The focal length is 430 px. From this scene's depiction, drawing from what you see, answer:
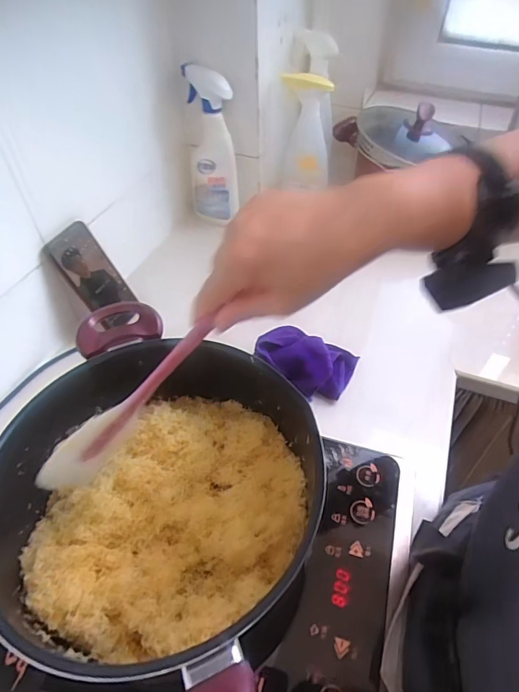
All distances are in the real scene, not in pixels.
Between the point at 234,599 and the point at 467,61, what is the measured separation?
1.184m

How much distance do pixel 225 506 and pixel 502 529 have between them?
0.733ft

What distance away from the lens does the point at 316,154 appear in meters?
0.802

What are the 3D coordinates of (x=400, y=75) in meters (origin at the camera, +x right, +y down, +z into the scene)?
(0.357, -0.687, 1.042)

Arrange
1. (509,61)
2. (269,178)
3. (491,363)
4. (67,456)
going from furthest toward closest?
(509,61)
(269,178)
(491,363)
(67,456)

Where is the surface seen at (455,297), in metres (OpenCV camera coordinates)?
(0.140, -0.035, 0.300)

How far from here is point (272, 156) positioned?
0.810 metres

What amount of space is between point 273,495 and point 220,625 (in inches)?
4.15

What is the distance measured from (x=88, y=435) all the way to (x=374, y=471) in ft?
0.923

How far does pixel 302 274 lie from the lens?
25.9 cm

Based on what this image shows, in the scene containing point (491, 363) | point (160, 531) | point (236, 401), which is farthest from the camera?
point (491, 363)

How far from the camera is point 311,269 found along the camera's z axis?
0.848ft

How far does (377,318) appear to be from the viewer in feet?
2.029

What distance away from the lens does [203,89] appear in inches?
28.00

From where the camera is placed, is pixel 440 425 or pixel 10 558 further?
pixel 440 425

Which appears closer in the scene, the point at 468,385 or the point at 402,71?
the point at 468,385

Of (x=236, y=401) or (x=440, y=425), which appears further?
(x=440, y=425)

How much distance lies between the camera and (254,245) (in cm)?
25.0

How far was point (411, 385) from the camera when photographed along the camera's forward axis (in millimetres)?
637

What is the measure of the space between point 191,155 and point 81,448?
26.80 inches

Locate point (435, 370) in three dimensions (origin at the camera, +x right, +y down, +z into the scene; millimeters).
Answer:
(261, 35, 626)

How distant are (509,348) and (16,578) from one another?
61.6cm

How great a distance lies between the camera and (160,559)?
1.225 feet
